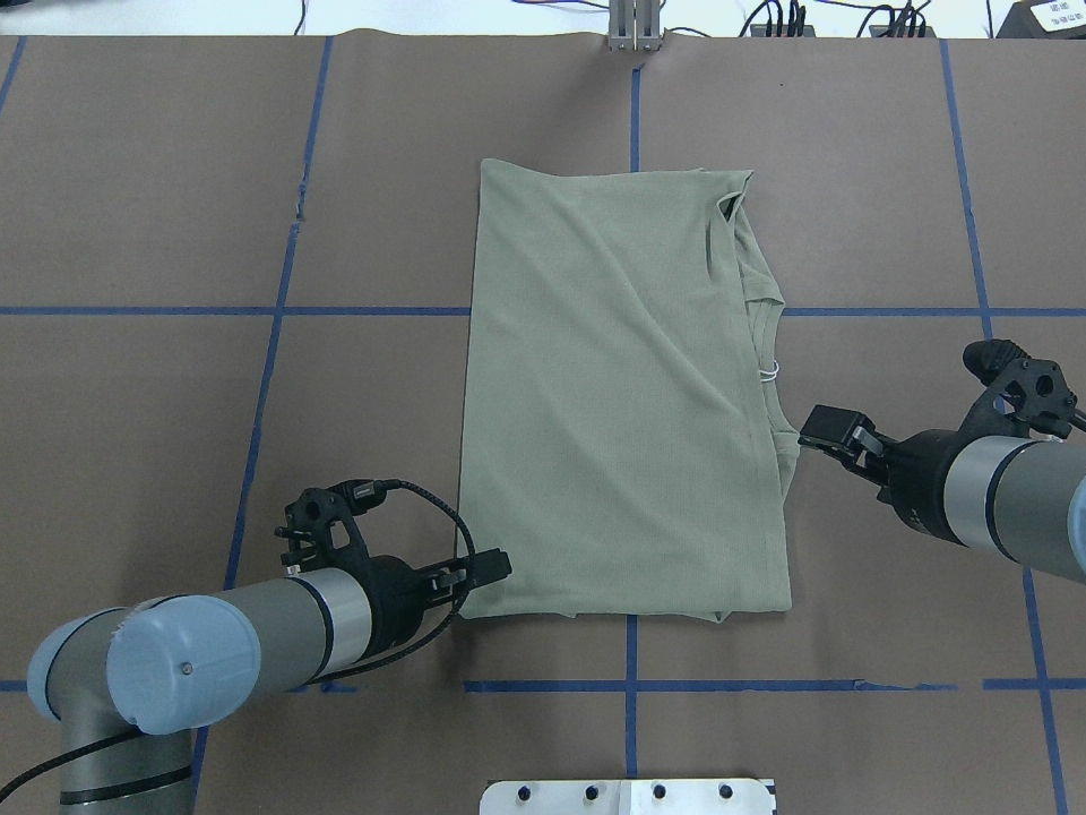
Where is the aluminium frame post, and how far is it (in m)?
(634, 25), 0.991 m
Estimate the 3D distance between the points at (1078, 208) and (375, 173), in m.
0.85
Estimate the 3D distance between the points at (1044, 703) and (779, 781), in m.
0.27
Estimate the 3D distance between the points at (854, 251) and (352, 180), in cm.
60.7
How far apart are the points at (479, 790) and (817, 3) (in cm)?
114.7
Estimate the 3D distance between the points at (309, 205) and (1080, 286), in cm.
91.1
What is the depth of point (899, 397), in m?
0.87
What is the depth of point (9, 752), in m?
0.73
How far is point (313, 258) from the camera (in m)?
0.93
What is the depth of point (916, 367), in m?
0.88
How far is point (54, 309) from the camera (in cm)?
89.3
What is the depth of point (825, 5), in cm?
120.4
